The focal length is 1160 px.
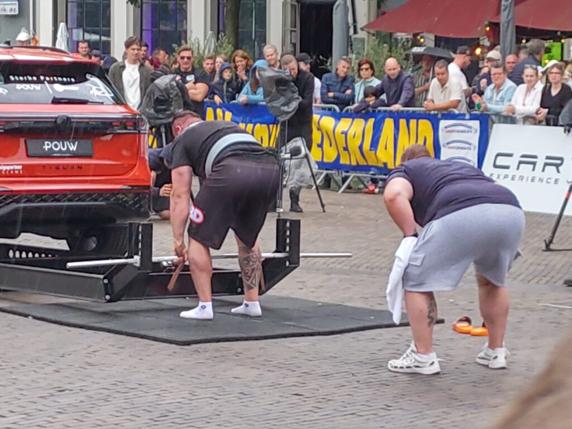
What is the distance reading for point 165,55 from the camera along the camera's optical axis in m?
23.5

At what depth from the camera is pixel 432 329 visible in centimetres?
642

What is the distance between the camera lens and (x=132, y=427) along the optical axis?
5090 millimetres

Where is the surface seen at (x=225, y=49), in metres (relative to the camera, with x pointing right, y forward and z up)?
(-1.42, 27.38, 3.89)

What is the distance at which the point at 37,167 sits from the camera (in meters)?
8.95

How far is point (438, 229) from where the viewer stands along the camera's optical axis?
20.4 ft

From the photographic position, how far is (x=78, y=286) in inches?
323

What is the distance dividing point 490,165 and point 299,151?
3096 millimetres

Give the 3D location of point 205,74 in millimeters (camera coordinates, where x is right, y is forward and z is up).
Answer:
(-1332, 19078, 2318)

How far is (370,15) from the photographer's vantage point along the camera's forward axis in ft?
111

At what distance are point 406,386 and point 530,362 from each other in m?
1.03

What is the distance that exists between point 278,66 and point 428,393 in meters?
11.1

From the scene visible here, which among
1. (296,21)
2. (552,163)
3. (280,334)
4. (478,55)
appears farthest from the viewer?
(296,21)

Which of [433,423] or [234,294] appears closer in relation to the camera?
[433,423]

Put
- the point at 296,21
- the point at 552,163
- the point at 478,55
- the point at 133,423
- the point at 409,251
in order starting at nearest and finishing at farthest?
the point at 133,423 → the point at 409,251 → the point at 552,163 → the point at 478,55 → the point at 296,21

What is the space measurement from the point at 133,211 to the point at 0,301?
127 cm

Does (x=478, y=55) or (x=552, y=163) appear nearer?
(x=552, y=163)

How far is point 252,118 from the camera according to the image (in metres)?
17.4

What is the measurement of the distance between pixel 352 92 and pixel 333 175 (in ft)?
4.19

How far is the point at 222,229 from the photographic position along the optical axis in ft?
25.2

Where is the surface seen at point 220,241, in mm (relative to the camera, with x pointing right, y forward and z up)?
(-437, 7699, -177)

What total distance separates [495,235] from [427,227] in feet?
1.20
